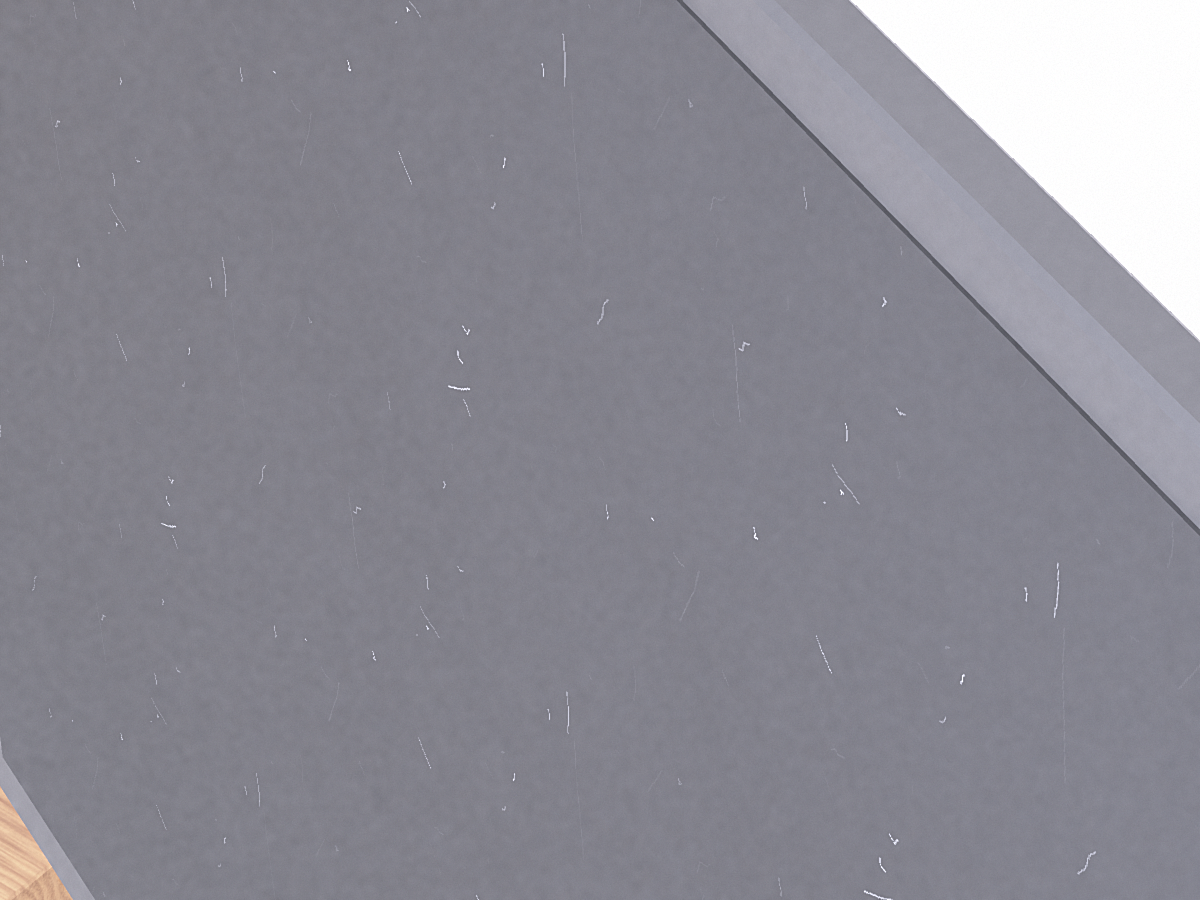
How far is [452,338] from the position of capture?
0.530m

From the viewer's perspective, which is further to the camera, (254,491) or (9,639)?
(9,639)

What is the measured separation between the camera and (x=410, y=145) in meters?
0.522

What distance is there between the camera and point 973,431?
420 millimetres

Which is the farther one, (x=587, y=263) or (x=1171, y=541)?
(x=587, y=263)

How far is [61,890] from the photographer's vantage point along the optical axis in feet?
2.814

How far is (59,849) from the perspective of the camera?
771 mm

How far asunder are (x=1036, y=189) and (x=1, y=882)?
18.64 inches

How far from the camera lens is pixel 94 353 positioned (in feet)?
2.163

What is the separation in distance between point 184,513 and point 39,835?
0.150 metres

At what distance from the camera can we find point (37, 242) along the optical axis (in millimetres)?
667

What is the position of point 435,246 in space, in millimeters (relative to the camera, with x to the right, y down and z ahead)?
(-18, -23, 526)

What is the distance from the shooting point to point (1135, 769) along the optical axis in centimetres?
41.2

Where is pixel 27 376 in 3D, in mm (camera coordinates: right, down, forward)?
(-85, -11, 694)

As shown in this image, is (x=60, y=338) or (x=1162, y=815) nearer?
(x=1162, y=815)

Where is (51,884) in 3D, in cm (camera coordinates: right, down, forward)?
(-10.0, 7.9, 85.4)

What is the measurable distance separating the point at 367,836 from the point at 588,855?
0.079 metres

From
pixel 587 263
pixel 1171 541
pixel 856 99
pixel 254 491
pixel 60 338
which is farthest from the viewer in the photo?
pixel 60 338

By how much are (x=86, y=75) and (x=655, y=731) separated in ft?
0.506

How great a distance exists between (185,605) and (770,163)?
23.6 centimetres

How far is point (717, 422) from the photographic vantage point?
47.0 cm

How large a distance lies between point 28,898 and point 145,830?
0.458ft

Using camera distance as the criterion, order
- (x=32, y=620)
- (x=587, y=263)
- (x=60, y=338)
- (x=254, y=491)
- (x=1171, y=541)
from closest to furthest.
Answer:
1. (x=1171, y=541)
2. (x=587, y=263)
3. (x=254, y=491)
4. (x=60, y=338)
5. (x=32, y=620)
